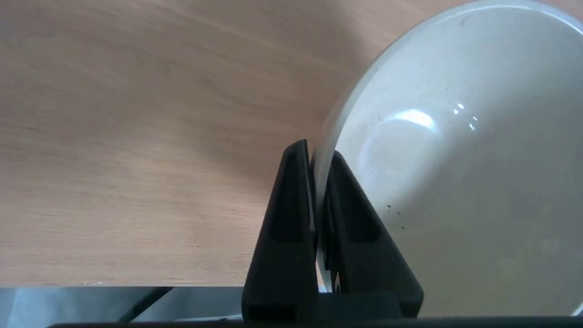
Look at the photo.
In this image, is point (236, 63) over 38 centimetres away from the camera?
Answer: No.
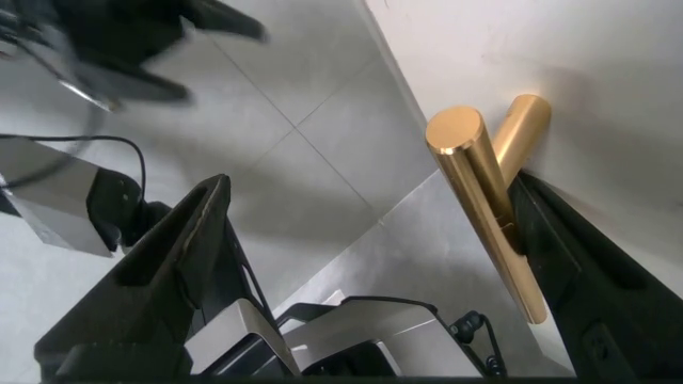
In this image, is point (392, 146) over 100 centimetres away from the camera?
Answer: No.
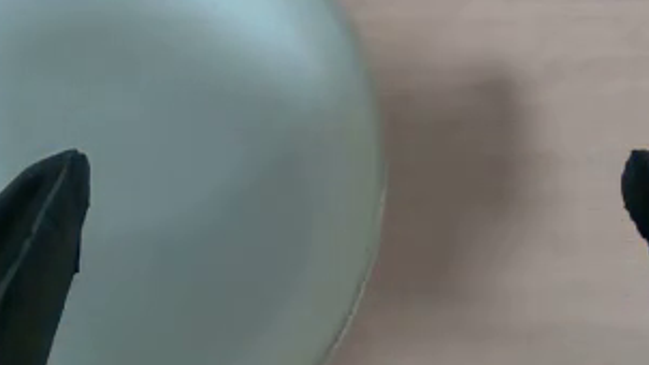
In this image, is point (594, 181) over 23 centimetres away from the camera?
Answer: No.
